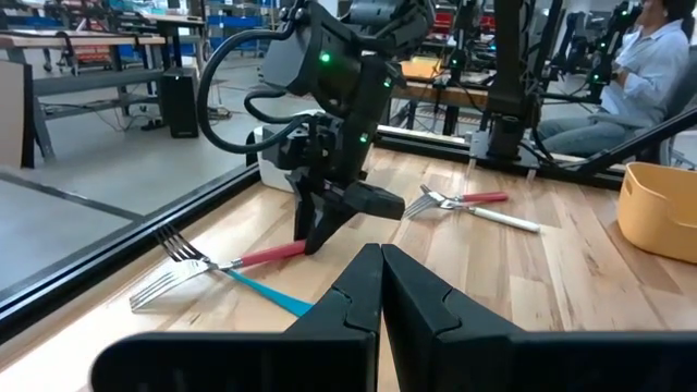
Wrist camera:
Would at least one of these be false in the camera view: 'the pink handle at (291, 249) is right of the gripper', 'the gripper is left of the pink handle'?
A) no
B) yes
B)
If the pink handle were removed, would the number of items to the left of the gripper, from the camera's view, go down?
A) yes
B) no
A)
